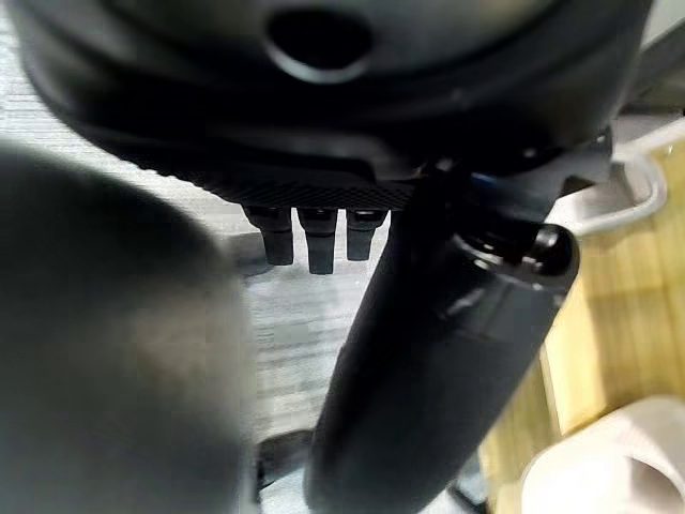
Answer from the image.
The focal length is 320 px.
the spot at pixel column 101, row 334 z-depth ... 9.5 cm
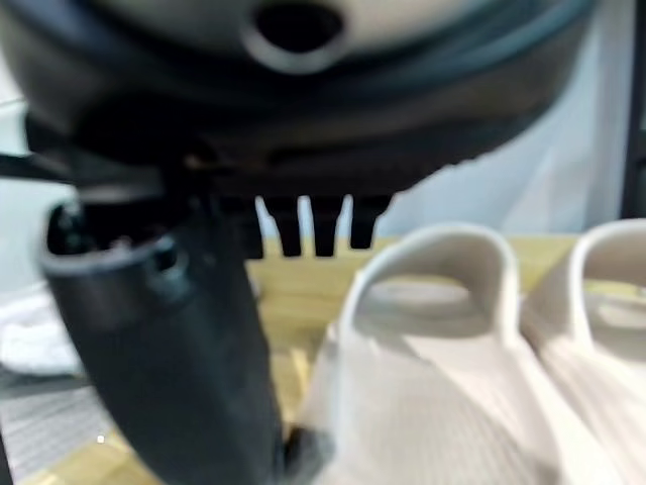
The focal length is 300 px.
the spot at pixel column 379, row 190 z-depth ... 6.9 cm
